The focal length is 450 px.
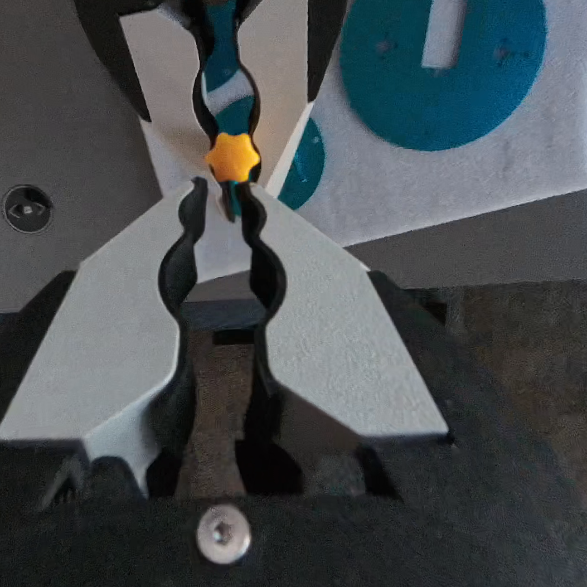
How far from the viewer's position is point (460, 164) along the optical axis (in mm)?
297

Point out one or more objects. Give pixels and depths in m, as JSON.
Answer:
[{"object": "white foam sheet", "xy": [507, 149], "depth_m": 0.296}, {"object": "slotted blue disc", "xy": [442, 45], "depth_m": 0.264}]

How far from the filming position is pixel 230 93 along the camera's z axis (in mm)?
261

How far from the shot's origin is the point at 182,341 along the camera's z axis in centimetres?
7.9

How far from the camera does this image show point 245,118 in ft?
0.877

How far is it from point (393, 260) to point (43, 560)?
0.294m

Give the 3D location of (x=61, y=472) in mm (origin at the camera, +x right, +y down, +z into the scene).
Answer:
(-32, 23, 61)

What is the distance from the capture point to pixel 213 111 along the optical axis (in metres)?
0.265

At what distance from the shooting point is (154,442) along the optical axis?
74 mm

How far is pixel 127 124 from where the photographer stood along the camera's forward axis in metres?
0.264

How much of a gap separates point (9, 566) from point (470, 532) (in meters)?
0.052

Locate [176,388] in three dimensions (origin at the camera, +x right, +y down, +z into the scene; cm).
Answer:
(-1.9, 1.4, 7.3)

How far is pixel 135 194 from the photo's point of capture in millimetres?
283
